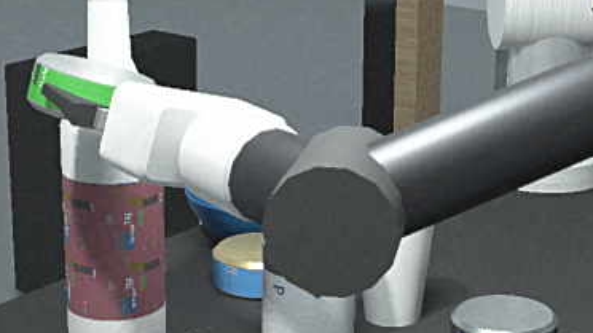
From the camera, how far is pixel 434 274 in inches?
54.66

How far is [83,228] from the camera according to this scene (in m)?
1.169

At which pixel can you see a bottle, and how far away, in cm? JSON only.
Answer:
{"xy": [110, 220], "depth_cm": 116.2}

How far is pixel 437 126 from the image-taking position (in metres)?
0.862

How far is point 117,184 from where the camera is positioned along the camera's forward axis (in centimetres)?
115.5

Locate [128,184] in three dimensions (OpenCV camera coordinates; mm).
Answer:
(-125, 13, 1157)

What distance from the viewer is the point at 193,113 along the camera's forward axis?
94.2 centimetres

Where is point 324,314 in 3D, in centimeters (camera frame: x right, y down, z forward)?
(2.1, 11.3, 117.9)

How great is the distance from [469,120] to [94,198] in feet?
1.276

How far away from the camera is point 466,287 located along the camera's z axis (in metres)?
1.359

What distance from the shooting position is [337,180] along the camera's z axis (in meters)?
0.822

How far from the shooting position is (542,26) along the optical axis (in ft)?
5.155
